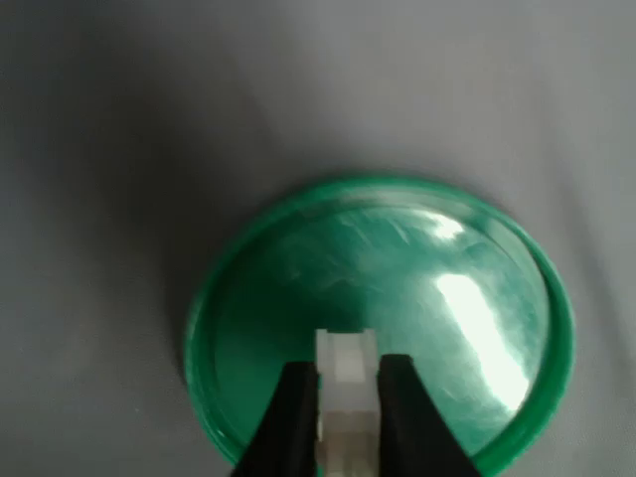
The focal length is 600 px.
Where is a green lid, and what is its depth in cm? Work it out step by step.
Pixel: (497, 436)
Opposite edges: (192, 314), (572, 332)
Size in pixels = √((572 − 192)² + (332 − 314)²) = 380 px
Real size ≈ 8.8 cm
Depth = focal length × real size / size in pixels = 600 × 8.8 / 380 = 13.9 cm
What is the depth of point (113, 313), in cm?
14.3
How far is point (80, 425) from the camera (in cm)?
15.5
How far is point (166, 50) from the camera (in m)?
0.12
